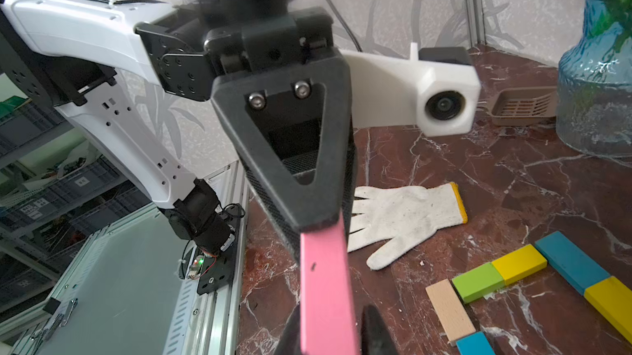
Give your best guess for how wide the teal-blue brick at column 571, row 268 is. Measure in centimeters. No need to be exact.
The teal-blue brick at column 571, row 268 is approximately 4cm in width.
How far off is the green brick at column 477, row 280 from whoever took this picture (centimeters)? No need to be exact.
The green brick at column 477, row 280 has a depth from the camera of 32cm.
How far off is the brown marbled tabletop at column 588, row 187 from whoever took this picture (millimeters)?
The depth of the brown marbled tabletop at column 588, row 187 is 359mm.
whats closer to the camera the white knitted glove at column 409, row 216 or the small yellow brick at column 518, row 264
Between the white knitted glove at column 409, row 216 and the small yellow brick at column 518, row 264, the one more in the foreground is the small yellow brick.
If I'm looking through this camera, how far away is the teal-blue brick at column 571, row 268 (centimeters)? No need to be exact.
The depth of the teal-blue brick at column 571, row 268 is 29cm.
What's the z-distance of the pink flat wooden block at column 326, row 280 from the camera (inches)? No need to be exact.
Relative to the camera, the pink flat wooden block at column 326, row 280 sits at a depth of 3in.
